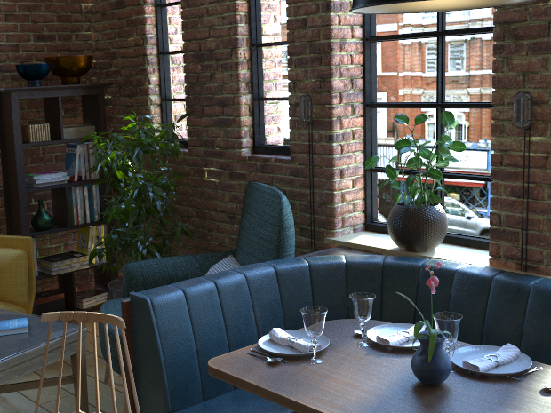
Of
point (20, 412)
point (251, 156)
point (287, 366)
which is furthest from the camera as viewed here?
point (251, 156)

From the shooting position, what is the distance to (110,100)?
555cm

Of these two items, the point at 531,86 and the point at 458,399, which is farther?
the point at 531,86

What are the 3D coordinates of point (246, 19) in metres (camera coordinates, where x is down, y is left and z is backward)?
(-1.08, 0.17, -4.53)

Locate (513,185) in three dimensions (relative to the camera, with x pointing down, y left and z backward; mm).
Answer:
(-89, -990, -3366)

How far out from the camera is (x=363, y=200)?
14.1 feet

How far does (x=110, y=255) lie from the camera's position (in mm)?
4892

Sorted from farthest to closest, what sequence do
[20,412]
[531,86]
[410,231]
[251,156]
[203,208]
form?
[203,208]
[251,156]
[20,412]
[410,231]
[531,86]

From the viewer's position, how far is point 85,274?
5794 millimetres

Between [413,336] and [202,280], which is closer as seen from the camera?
[413,336]

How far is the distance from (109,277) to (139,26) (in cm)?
178

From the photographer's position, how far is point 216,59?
15.2 feet

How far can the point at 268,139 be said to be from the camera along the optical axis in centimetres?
462

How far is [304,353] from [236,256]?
1.53 m

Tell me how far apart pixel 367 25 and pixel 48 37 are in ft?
7.96

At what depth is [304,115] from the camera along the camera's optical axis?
411cm

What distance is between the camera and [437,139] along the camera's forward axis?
392cm

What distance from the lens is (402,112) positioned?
161 inches

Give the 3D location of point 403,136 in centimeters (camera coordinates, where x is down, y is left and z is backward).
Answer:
(-36, -65, -410)

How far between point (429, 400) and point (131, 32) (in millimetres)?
3594

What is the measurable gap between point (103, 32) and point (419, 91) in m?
2.55

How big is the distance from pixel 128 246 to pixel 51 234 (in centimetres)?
108

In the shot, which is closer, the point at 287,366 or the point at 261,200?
the point at 287,366
